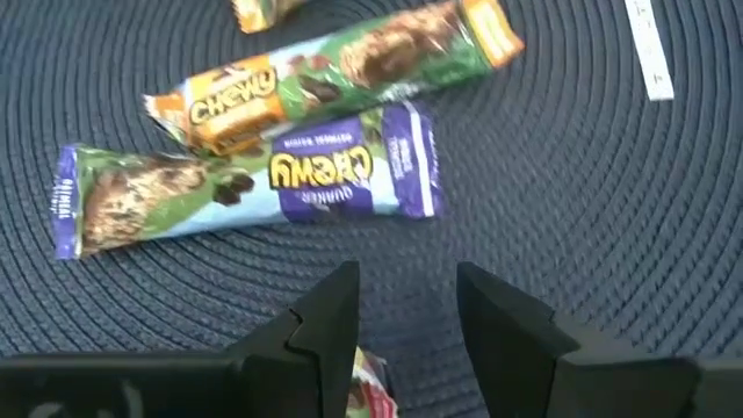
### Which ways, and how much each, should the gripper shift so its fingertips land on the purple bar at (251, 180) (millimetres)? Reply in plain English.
Along the gripper's own axes, the purple bar at (251, 180) is offset from the fingertips by 51 millimeters left, 21 millimeters up and 27 millimeters forward.

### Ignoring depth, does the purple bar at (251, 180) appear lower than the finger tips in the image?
No.

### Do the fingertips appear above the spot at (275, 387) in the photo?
Yes.

